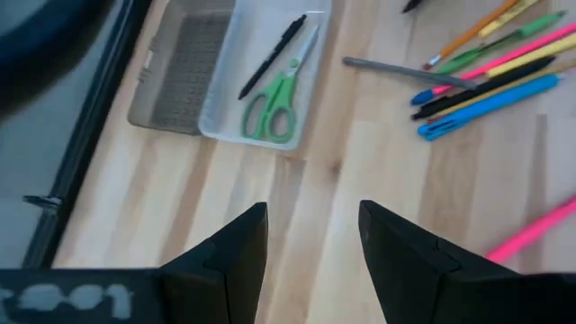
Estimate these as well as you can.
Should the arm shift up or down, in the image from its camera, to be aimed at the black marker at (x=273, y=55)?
Up.

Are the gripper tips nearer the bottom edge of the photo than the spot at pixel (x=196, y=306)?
No.

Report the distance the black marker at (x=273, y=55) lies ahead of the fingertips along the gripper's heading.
Around 12.6in.

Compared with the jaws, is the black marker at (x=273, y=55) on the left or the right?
Left.

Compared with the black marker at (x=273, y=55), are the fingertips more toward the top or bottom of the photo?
Bottom.

